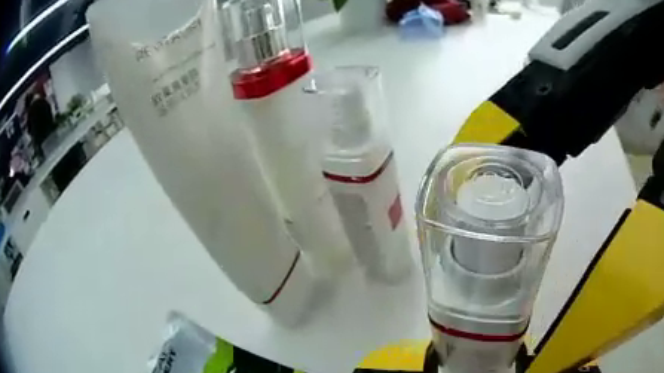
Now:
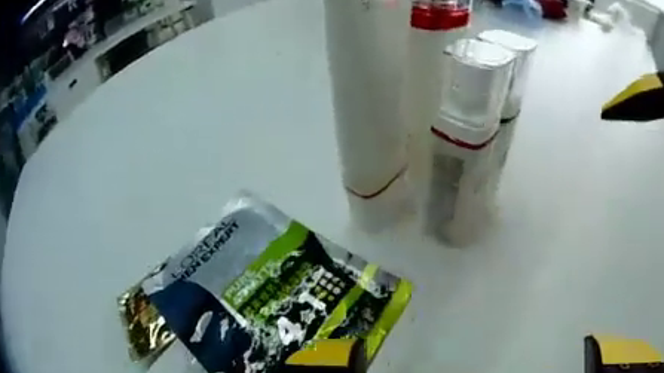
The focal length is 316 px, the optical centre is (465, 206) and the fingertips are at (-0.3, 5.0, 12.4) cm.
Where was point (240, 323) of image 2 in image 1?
out of view
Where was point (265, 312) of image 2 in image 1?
out of view
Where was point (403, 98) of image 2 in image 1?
[263, 182]
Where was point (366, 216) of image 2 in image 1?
[279, 317]
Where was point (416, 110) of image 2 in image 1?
[285, 185]
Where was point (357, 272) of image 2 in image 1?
out of view
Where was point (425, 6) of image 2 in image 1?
[255, 70]
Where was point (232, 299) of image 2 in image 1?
out of view
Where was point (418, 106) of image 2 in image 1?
[285, 179]
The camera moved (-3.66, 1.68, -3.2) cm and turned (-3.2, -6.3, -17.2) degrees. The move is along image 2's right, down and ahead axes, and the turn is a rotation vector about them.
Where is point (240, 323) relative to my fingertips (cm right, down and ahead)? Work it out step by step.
Match in image 1: out of view, so can't triangulate
Depth by eye: about 13.2 cm
Right of the camera: about -12.4 cm
Down from the camera: about 6.5 cm
From the fingertips = (right, down, depth) - fingertips = (-12.4, 6.5, 13.2) - (-0.3, 5.0, 12.4) = (-12.1, 1.5, 0.8) cm
Would the fingertips close on that exact spot? no
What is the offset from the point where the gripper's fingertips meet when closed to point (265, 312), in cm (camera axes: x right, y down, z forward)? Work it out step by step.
Match in image 1: out of view, so can't triangulate
Depth by eye: about 14.1 cm
Right of the camera: about -11.1 cm
Down from the camera: about 5.9 cm
From the fingertips = (right, down, depth) - fingertips = (-11.1, 5.9, 14.1) - (-0.3, 5.0, 12.4) = (-10.8, 0.9, 1.7) cm
Would the fingertips close on that exact spot? no
